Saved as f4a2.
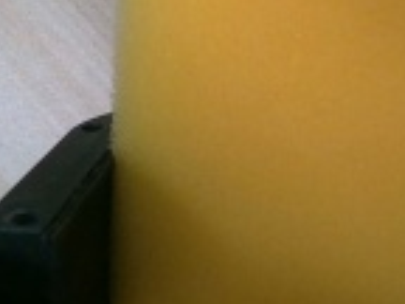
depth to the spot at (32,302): 71 millimeters
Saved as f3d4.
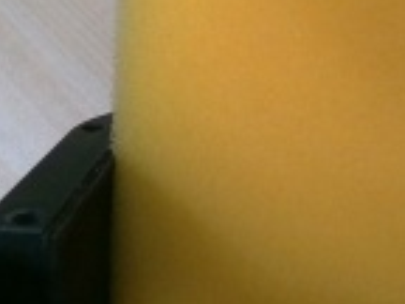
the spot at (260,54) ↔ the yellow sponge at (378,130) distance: 17 millimeters
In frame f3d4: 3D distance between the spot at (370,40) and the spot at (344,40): 3 millimeters
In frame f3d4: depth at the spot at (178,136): 76 millimeters
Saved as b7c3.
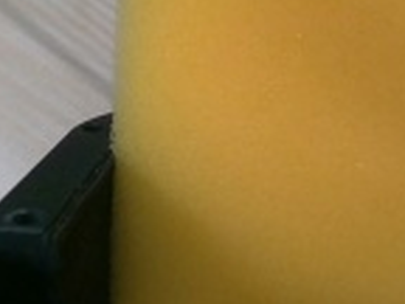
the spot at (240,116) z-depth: 74 millimeters
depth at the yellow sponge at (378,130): 71 millimeters
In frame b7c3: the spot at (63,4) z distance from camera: 249 millimeters
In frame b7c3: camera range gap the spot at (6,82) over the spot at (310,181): 175 millimeters
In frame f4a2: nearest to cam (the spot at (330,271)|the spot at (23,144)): the spot at (330,271)
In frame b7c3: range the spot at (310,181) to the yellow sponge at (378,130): 10 millimeters
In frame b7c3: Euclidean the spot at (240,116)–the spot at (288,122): 6 millimeters
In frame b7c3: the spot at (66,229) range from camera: 70 millimeters
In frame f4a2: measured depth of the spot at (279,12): 71 millimeters
